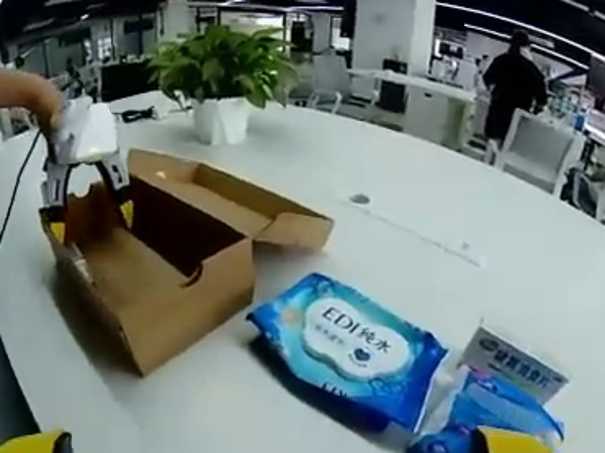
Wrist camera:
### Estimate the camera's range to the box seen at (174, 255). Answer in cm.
45.3 cm

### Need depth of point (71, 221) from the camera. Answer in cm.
43.9 cm

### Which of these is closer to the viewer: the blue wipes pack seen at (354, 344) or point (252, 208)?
The blue wipes pack seen at (354, 344)

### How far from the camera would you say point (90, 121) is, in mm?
314 mm

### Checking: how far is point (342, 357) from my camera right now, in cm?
29.5 cm

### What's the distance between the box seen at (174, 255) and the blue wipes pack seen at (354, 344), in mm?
278 mm

